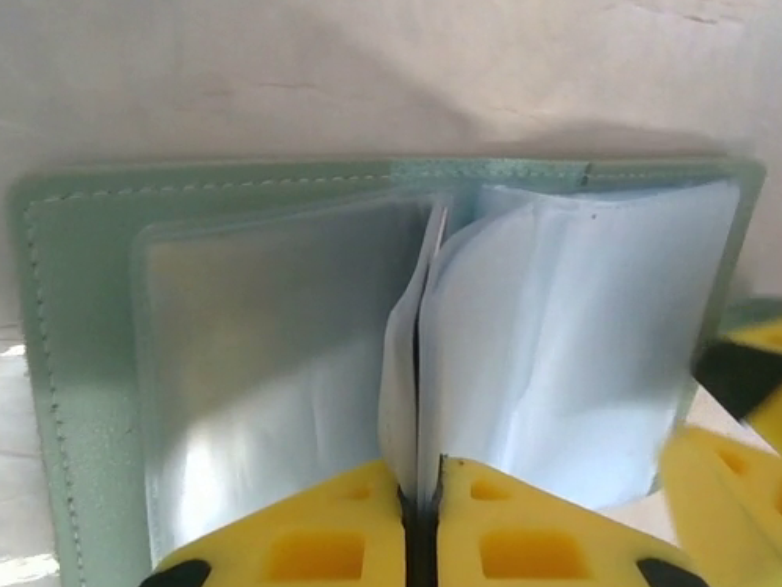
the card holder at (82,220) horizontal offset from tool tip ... 5.1 cm left.
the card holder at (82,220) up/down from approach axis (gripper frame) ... 3.7 cm up.
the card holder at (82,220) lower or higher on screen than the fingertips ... Higher.
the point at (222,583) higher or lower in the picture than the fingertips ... Lower.
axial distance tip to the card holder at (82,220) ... 1.7 cm.
